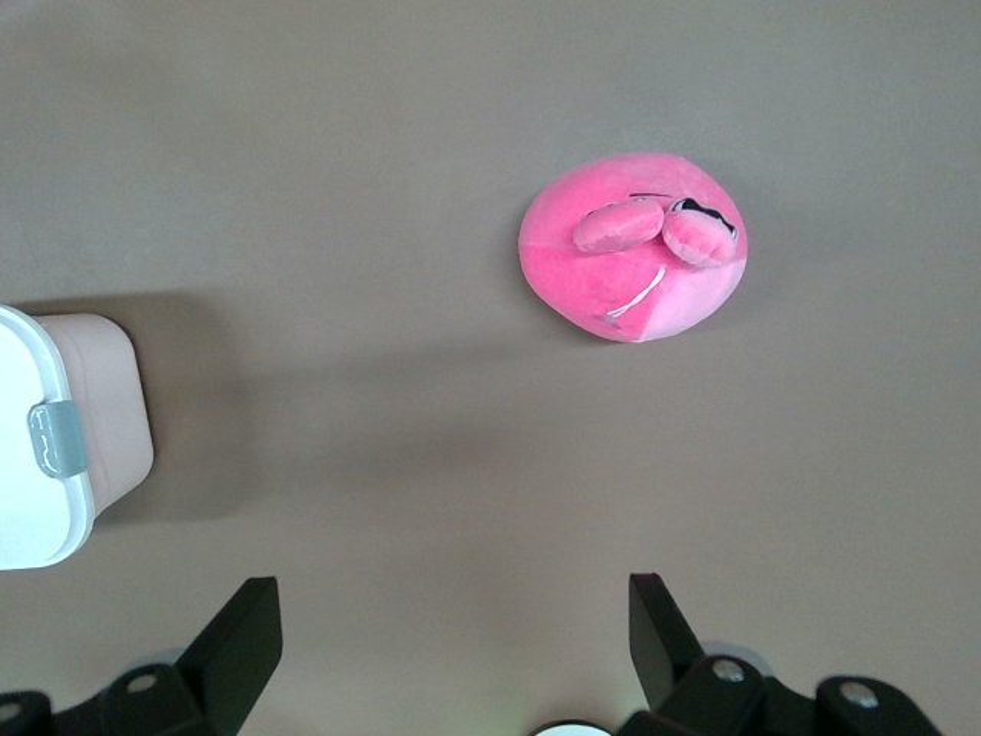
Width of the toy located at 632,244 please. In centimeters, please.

approx. 16.5 centimeters

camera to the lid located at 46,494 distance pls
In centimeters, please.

approx. 50.7 centimeters

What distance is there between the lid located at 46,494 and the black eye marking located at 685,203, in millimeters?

approx. 575 millimeters

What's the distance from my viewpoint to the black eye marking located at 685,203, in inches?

approx. 16.5 inches

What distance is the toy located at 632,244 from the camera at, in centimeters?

approx. 41.2 centimeters

